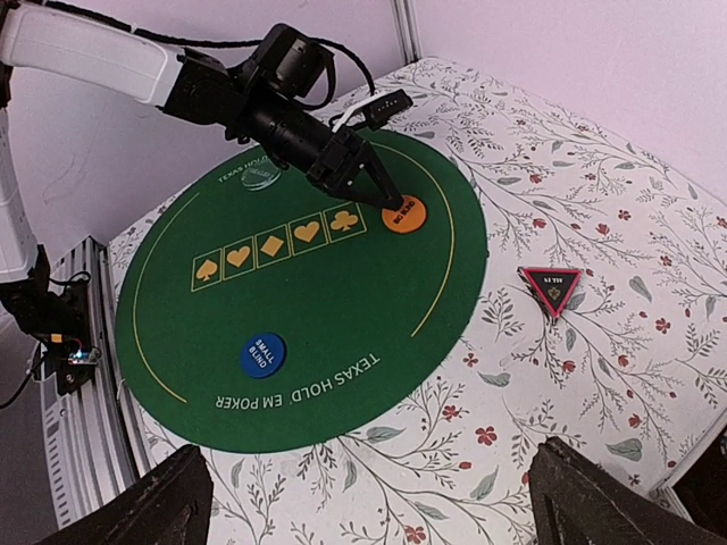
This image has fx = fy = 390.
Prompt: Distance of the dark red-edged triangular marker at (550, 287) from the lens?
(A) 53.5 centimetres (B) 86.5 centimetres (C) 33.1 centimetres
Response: (C) 33.1 centimetres

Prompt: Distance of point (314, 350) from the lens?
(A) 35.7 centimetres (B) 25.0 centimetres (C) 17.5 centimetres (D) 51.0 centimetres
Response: (A) 35.7 centimetres

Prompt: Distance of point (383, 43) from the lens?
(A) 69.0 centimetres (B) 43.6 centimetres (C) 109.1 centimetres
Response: (A) 69.0 centimetres

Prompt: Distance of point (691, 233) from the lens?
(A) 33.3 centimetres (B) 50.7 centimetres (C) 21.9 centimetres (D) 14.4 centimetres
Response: (A) 33.3 centimetres

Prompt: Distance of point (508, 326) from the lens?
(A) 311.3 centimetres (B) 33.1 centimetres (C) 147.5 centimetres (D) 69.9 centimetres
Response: (B) 33.1 centimetres

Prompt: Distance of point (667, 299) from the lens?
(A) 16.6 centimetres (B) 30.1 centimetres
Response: (B) 30.1 centimetres

